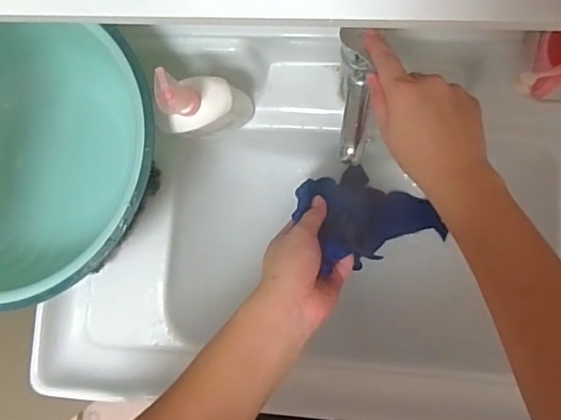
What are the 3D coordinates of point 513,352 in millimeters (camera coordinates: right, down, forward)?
(169, 101, 378)

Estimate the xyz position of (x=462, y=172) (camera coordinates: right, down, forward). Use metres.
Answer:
(0.142, -0.031, 0.392)

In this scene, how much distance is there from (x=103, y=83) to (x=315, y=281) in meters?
0.402

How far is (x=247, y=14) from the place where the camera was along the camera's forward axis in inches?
12.96

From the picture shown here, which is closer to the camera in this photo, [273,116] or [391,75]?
[391,75]

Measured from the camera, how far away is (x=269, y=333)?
43.2 centimetres

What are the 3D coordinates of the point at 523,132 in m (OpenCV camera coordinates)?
(0.322, -0.104, 0.656)

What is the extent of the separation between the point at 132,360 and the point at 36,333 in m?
0.131

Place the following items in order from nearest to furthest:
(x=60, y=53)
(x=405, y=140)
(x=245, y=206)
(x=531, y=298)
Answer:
(x=531, y=298) → (x=405, y=140) → (x=60, y=53) → (x=245, y=206)

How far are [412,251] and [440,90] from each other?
1.392 ft

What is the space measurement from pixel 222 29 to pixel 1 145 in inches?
12.64

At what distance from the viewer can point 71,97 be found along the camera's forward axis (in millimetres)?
663

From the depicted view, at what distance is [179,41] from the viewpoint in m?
0.616

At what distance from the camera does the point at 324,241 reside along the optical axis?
49.5 centimetres

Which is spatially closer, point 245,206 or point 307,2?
point 307,2

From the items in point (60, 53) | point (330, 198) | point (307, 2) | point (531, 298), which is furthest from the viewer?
point (60, 53)

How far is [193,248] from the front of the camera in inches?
28.78

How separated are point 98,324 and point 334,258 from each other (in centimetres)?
37.5

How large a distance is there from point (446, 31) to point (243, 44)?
9.89 inches

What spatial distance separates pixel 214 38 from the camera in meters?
0.622

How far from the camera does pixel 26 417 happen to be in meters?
1.074

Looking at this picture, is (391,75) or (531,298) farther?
(391,75)

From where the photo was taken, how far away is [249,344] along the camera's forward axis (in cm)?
43.0
